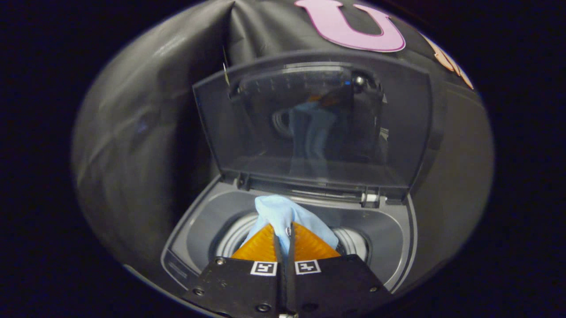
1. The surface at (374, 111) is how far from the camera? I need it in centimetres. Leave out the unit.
14.0
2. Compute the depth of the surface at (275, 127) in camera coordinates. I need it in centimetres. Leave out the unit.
20.4
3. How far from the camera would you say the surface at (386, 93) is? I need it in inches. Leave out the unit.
4.7
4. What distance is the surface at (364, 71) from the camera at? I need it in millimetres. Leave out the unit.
115
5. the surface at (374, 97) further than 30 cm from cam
No
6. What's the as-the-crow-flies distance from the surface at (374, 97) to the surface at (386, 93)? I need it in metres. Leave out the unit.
0.019
